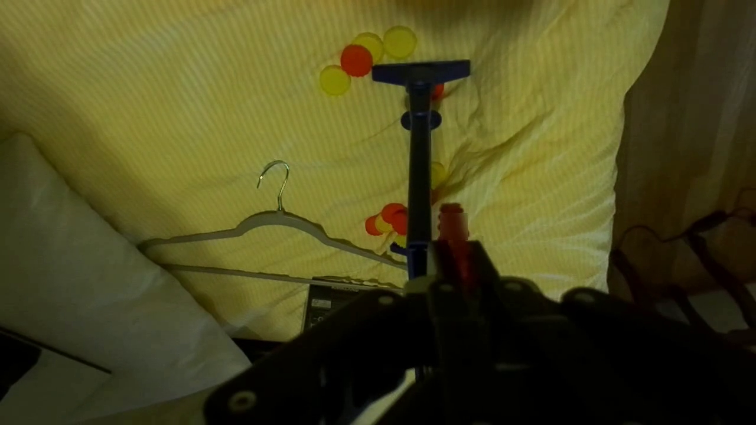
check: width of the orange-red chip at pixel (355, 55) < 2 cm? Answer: nope
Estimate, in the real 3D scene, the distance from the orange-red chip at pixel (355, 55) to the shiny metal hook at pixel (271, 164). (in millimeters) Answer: Somewhere around 165 mm.
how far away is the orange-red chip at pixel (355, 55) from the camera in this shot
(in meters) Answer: Around 0.427 m.
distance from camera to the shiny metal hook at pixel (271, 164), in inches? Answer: That's 20.1 in.
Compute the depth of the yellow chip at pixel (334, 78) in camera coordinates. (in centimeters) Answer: Looks like 44.4 cm.
